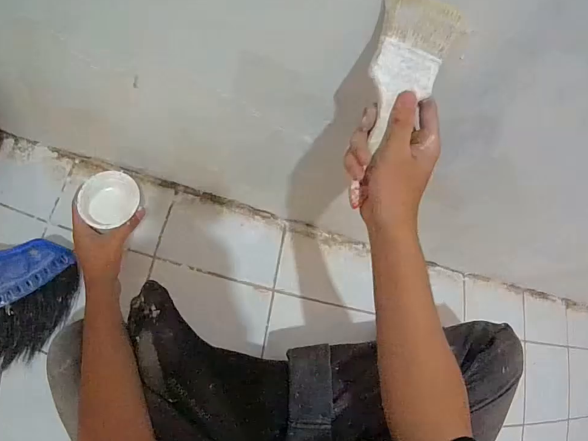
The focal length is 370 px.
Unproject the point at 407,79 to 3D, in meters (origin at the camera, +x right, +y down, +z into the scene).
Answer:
(0.102, -0.129, 0.312)

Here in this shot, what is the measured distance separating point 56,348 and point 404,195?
41.5 cm

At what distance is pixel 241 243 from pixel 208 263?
0.068 metres

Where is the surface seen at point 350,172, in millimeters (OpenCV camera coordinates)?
(53, -45, 349)

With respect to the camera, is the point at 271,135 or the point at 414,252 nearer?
the point at 414,252

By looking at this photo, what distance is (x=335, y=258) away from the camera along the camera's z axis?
66.6 centimetres

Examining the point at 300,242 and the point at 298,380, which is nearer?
the point at 298,380

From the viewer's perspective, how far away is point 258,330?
56.6 centimetres

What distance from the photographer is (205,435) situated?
14.75 inches

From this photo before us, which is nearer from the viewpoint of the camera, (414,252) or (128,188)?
(414,252)

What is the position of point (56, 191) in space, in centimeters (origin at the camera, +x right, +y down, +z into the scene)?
(-41.5, -5.1, 55.3)

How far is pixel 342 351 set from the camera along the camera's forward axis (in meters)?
0.478

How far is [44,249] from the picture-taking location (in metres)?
0.441

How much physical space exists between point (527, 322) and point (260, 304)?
2.128 ft

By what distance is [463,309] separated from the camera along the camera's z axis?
70.0cm

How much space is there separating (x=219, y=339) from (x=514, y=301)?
668 millimetres

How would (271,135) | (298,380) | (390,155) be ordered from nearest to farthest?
1. (390,155)
2. (298,380)
3. (271,135)

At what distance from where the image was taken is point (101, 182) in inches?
18.84

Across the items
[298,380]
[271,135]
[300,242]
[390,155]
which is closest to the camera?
[390,155]

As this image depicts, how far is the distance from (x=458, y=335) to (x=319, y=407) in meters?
0.232

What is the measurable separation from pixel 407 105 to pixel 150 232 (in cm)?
44.5

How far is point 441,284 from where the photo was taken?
70.7 centimetres

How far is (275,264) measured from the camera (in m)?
0.627
